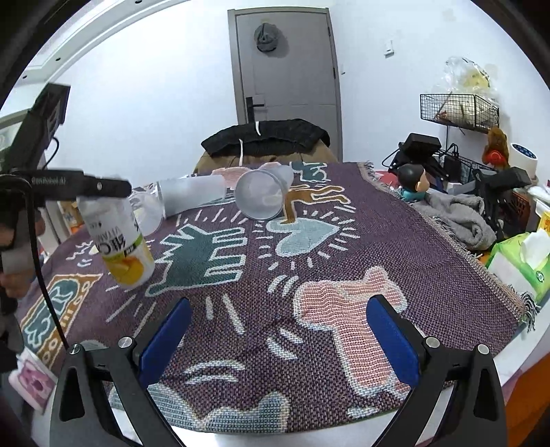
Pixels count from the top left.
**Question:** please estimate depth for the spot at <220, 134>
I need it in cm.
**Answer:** It's about 76.5 centimeters away.

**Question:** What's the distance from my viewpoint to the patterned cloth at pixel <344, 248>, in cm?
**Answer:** About 26.7 centimeters.

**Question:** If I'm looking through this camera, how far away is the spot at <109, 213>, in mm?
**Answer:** Roughly 164 millimeters.

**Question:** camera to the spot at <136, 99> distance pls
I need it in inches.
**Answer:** It's roughly 51.8 inches from the lens.

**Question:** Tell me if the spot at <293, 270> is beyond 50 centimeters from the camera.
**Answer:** No

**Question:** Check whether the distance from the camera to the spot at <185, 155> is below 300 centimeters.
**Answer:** Yes

